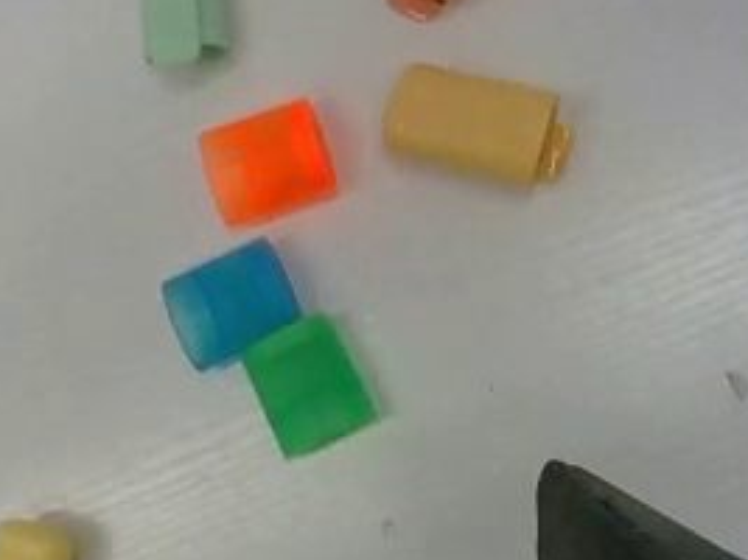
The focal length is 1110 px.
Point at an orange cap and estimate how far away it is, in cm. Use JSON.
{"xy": [267, 163], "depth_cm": 29.0}
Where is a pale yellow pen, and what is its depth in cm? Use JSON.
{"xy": [32, 558], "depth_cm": 29.9}
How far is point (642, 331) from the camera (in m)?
0.27
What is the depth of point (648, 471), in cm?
26.8
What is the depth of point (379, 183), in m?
0.29
